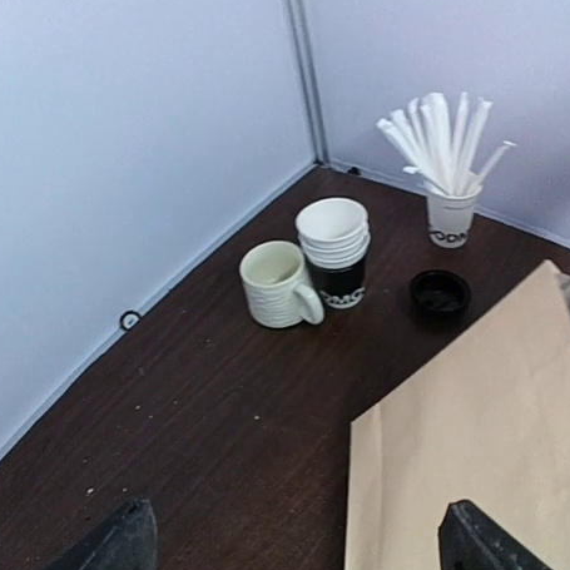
Prompt: Is the brown bag near (476, 436) on the gripper's right or left side?
Response: right

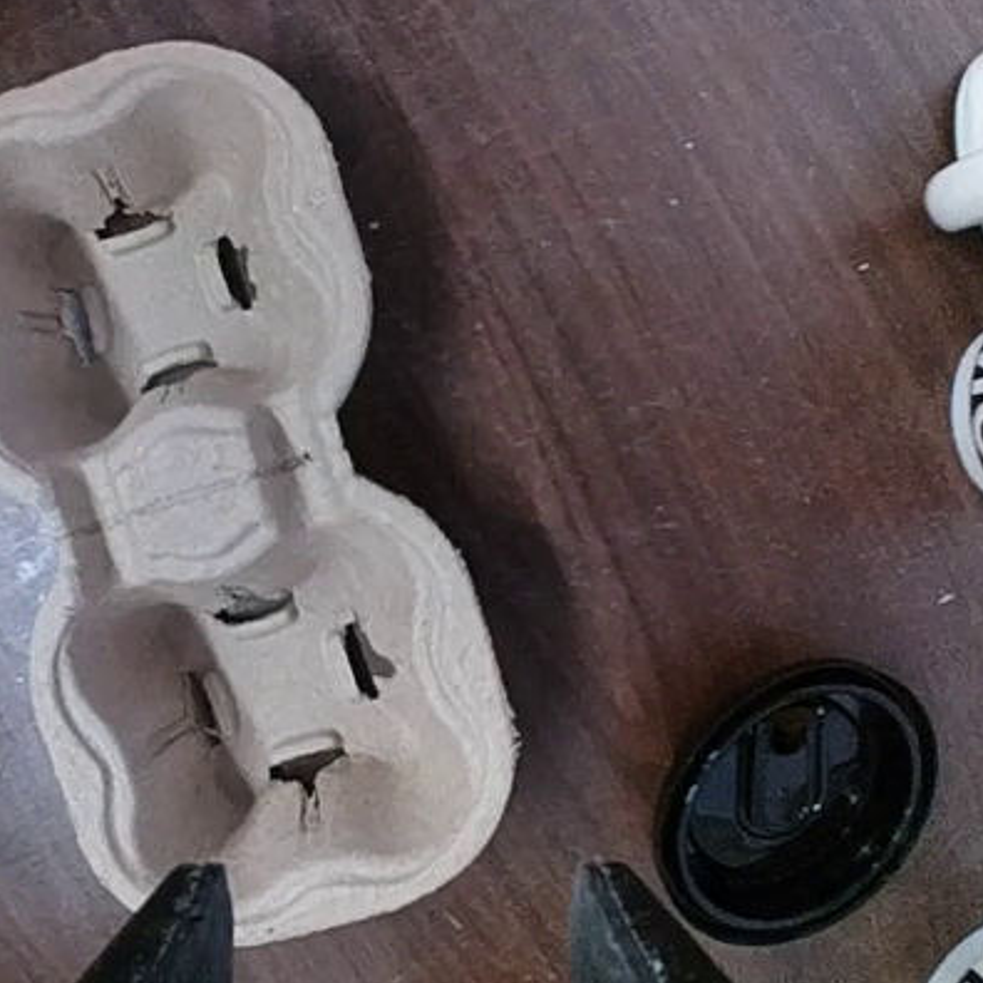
Prompt: Is the black lid on the gripper's right or left side?
Response: right

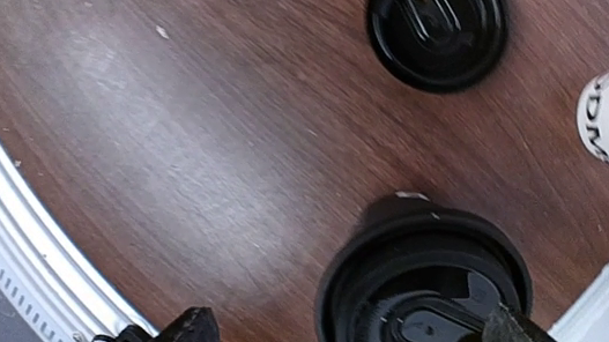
Prompt: Is the lid near (437, 25) on the gripper's right or left side?
Response: right

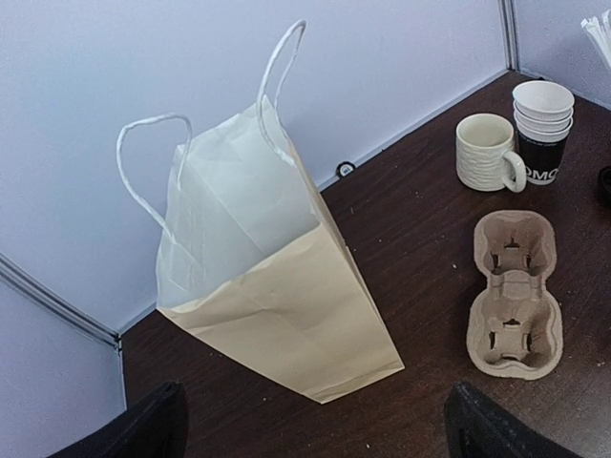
Prompt: Is the paper bag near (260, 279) on the gripper's right or left side?
Response: left

